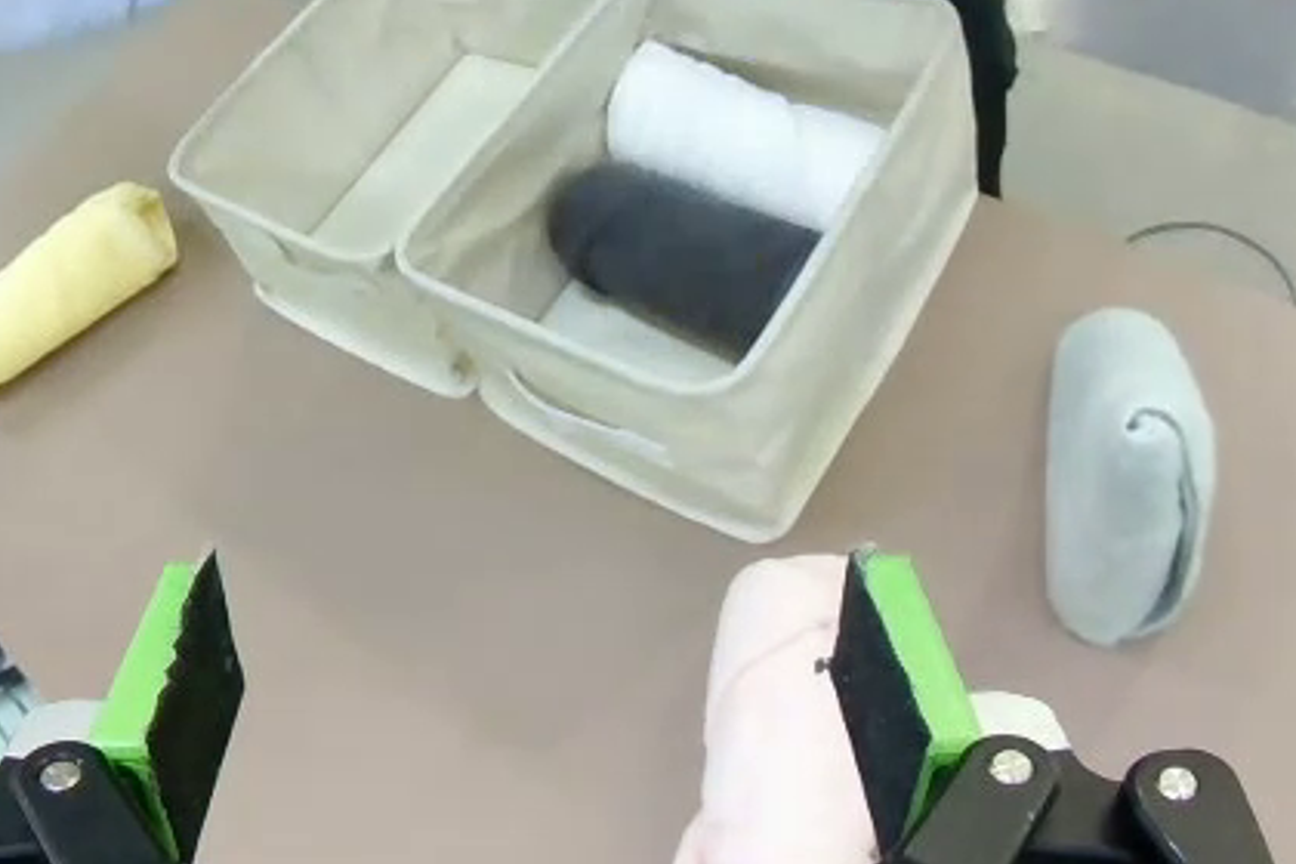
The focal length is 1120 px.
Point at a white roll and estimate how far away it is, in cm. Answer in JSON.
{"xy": [689, 121], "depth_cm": 67.3}
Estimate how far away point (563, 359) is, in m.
0.527
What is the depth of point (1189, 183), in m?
1.611
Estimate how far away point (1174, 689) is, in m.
0.451
